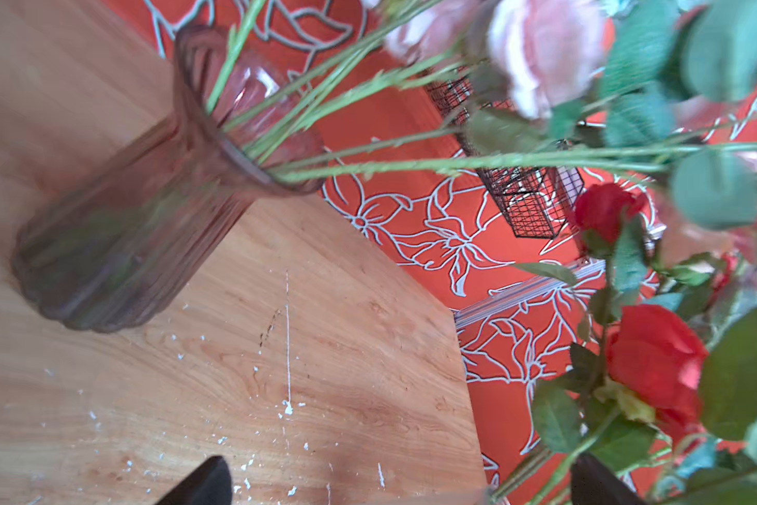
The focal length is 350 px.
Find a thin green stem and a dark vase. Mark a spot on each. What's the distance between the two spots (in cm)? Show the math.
Thin green stem: pixel (230, 67), depth ~ 19.9 cm
Dark vase: pixel (109, 252), depth ~ 21.9 cm
Offset in the image plane ~ 13.0 cm
Depth offset = 21.9 - 19.9 = 2.0 cm
Straight-line distance = sqrt(offset in the image plane**2 + depth offset**2) = sqrt(13.0**2 + 2.0**2) = 13.2 cm
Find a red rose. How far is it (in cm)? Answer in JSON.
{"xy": [657, 353], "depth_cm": 22.4}
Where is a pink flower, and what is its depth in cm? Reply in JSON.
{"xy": [547, 25], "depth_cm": 16.6}
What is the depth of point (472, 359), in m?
0.973
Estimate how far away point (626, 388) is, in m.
0.239
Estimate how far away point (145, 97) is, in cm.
39.6
